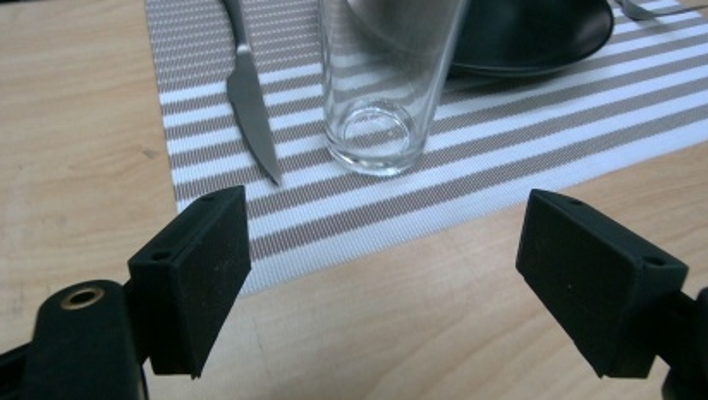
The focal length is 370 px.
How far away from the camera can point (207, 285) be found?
0.249ft

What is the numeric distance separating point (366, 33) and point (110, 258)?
0.489 ft

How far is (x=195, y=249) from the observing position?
0.071 m

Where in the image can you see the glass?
(382, 81)

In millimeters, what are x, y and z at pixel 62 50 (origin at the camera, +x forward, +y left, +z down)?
(254, 203, -104)

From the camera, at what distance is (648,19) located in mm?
321

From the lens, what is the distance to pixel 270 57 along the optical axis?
0.853ft

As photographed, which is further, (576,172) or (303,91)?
(303,91)

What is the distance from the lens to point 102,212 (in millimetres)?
181

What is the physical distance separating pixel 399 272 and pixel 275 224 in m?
0.064

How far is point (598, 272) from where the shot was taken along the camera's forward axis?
75 mm

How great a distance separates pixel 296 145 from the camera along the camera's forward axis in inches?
8.37

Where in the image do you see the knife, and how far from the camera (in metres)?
(248,96), 0.229 metres

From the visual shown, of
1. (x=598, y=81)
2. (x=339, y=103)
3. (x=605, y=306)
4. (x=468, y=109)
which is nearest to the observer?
(x=605, y=306)

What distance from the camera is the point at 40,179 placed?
0.623ft

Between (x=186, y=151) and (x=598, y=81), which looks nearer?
(x=186, y=151)

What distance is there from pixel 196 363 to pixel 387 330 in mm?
98

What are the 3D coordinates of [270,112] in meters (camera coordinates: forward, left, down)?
(0.227, 0.051, -0.054)

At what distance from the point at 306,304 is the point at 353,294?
2.1 centimetres
